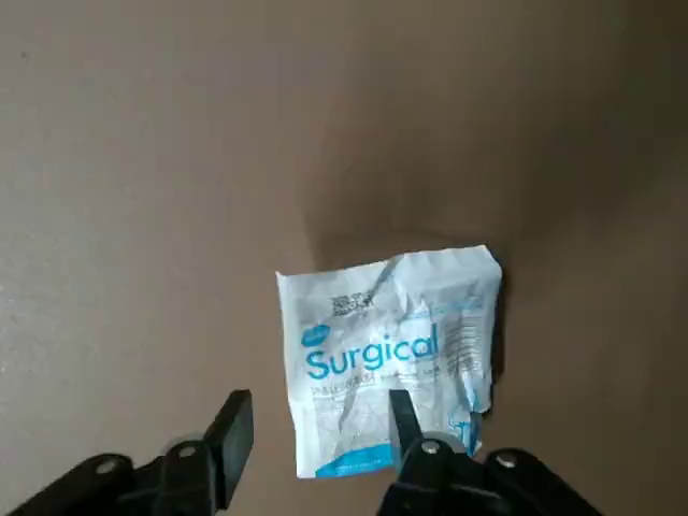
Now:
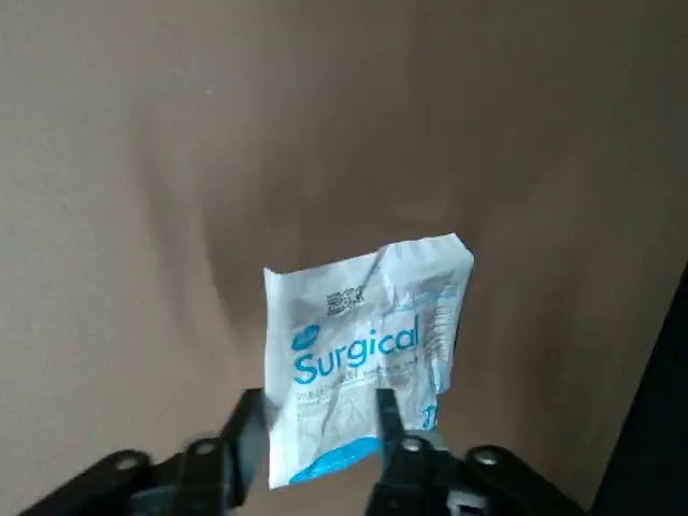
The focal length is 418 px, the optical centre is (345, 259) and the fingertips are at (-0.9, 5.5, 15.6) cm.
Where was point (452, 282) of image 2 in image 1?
[476, 293]
